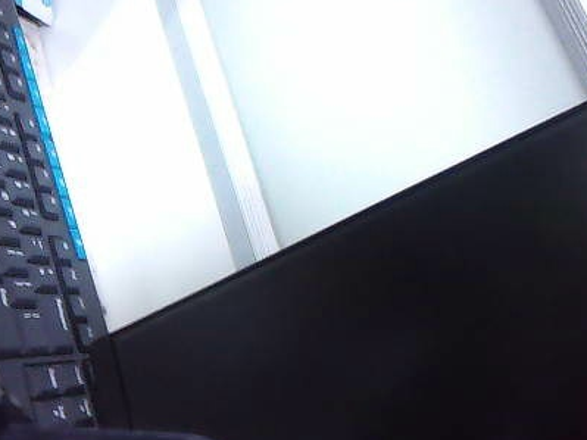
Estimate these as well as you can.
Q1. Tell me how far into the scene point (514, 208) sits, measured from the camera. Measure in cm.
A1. Approx. 23.8cm

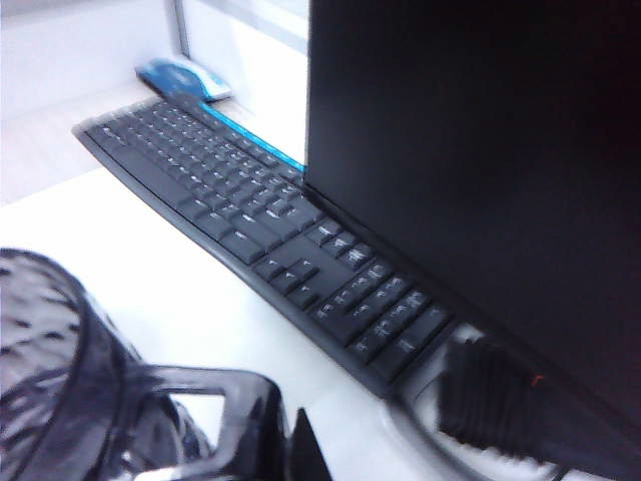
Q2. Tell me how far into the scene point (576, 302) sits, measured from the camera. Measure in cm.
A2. Approx. 20.4cm

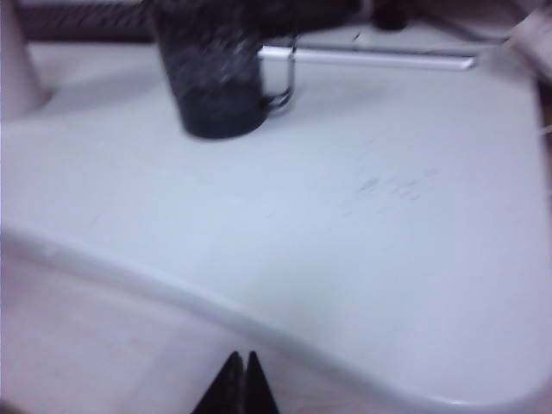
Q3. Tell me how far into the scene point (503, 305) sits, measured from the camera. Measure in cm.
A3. Approx. 17.0cm

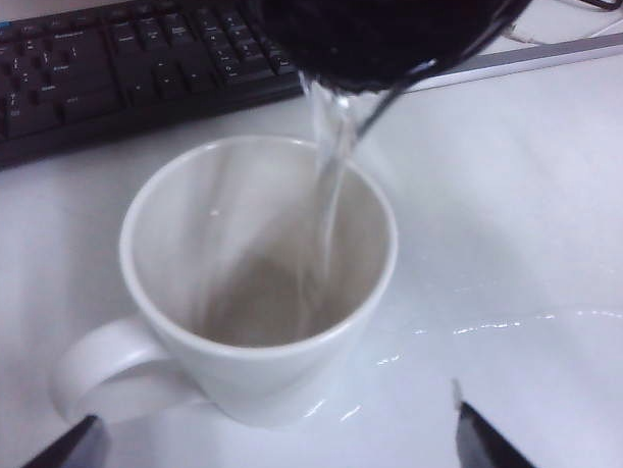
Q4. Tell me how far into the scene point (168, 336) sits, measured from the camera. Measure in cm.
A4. Approx. 12.7cm

